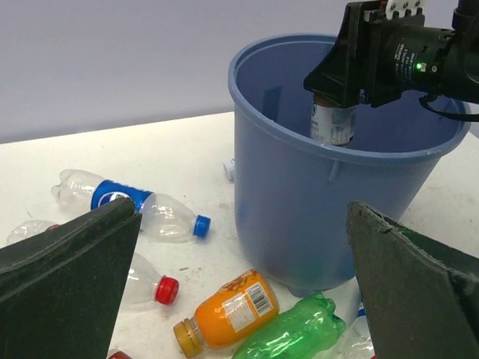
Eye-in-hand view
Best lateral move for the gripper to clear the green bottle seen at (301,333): left.
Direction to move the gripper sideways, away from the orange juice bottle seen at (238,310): right.
